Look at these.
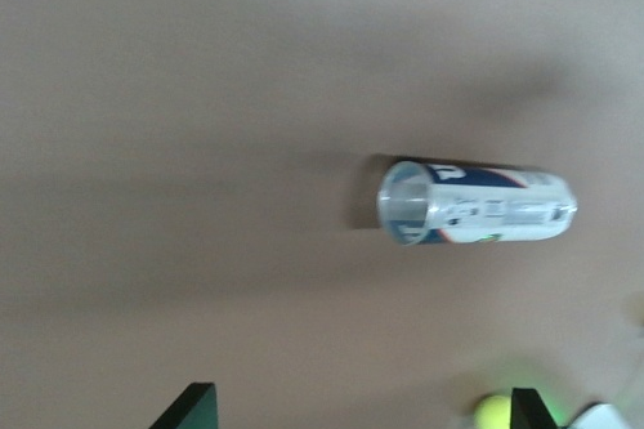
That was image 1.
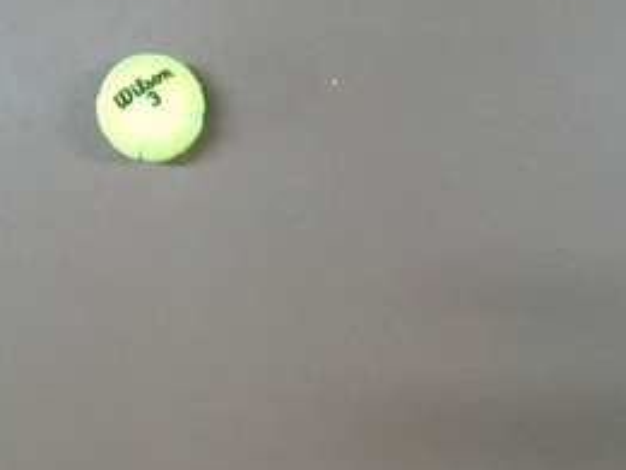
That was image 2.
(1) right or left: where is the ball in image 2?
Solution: Left
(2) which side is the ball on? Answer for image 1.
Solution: Right
